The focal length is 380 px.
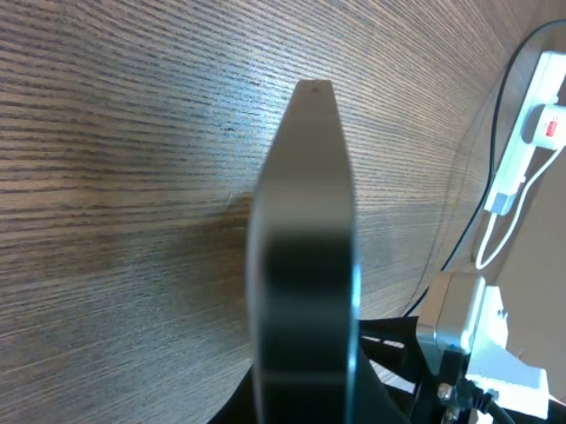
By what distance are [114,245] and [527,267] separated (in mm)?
879

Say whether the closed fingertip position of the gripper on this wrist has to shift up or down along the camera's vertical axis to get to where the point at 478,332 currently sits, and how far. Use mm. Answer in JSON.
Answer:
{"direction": "down", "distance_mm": 19}

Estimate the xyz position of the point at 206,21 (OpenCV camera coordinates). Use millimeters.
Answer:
(-25, -64, 130)

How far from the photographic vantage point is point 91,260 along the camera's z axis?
0.444 ft

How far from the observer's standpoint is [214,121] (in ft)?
0.485

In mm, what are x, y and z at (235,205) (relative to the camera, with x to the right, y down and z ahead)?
(-21, -3, 172)

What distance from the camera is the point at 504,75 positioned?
35.1 cm

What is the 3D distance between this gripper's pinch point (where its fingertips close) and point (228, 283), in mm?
100

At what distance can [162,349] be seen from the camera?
175mm

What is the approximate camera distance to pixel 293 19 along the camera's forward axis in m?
0.155

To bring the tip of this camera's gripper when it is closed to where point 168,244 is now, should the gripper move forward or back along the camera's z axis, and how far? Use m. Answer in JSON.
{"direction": "forward", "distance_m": 0.060}

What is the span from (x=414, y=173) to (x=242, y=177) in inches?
6.79

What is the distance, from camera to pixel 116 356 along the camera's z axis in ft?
0.518

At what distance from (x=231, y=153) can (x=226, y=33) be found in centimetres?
4.5

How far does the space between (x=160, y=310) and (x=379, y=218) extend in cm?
16.8

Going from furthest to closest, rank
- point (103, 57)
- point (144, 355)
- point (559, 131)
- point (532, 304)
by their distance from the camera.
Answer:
point (532, 304) → point (559, 131) → point (144, 355) → point (103, 57)

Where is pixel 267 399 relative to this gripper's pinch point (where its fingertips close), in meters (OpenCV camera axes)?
(-0.010, -0.008, -0.041)

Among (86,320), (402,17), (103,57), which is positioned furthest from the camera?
(402,17)

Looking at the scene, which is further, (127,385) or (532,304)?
(532,304)

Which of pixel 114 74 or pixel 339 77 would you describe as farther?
pixel 339 77

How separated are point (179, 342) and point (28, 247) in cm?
8.3

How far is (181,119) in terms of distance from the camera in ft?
0.453

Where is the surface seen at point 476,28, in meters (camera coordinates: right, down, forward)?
(0.146, -0.138, 0.273)

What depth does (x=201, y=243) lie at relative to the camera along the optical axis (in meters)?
0.167

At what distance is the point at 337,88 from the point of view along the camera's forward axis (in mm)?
190

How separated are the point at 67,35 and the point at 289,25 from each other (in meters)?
0.082

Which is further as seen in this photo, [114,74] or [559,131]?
[559,131]
